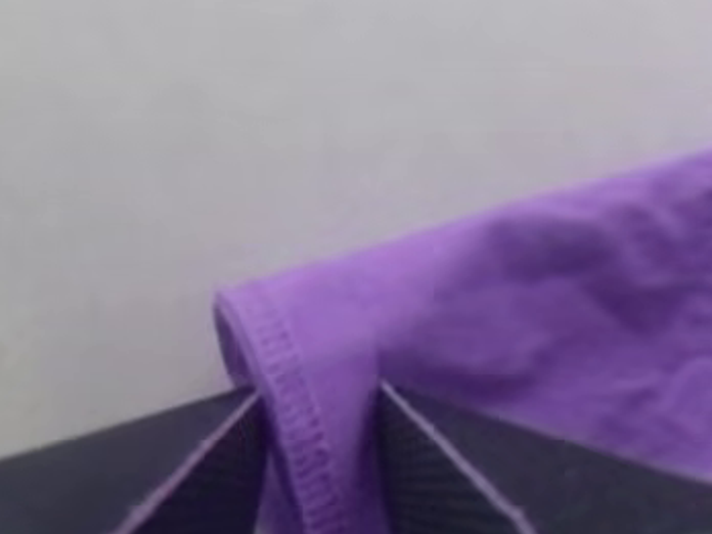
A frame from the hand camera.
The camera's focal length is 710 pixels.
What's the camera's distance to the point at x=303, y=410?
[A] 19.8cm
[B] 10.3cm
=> B
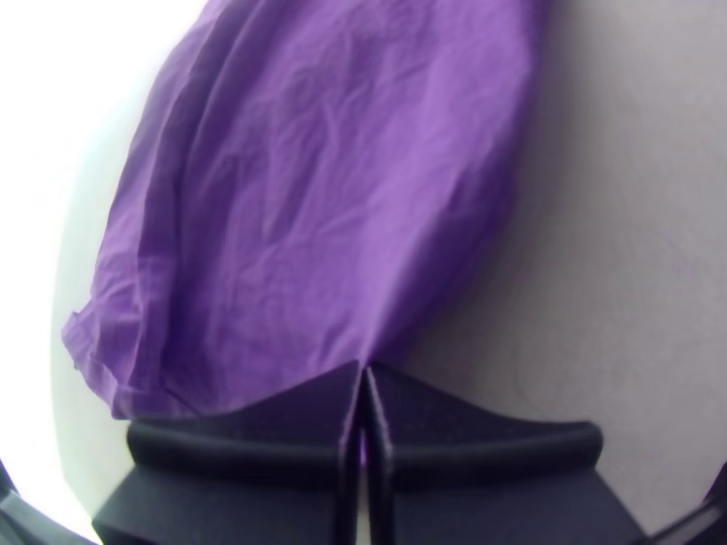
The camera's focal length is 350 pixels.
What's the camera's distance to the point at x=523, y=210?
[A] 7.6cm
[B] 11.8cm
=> B
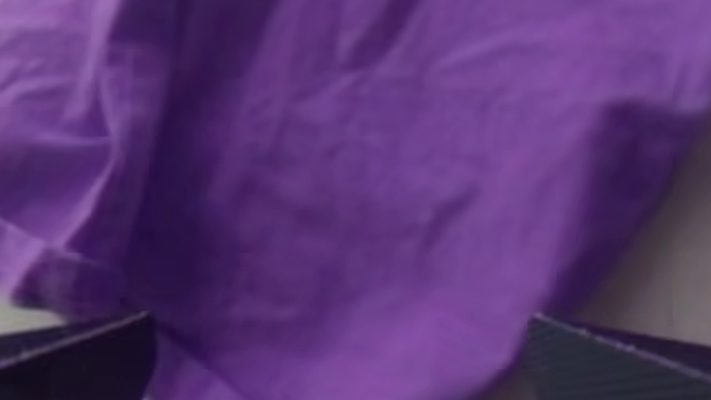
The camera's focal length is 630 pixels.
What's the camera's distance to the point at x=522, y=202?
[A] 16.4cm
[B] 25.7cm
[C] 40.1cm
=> A
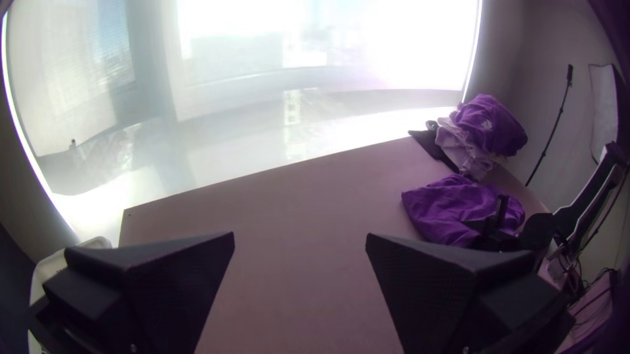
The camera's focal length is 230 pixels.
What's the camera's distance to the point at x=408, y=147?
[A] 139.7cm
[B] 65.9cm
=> B
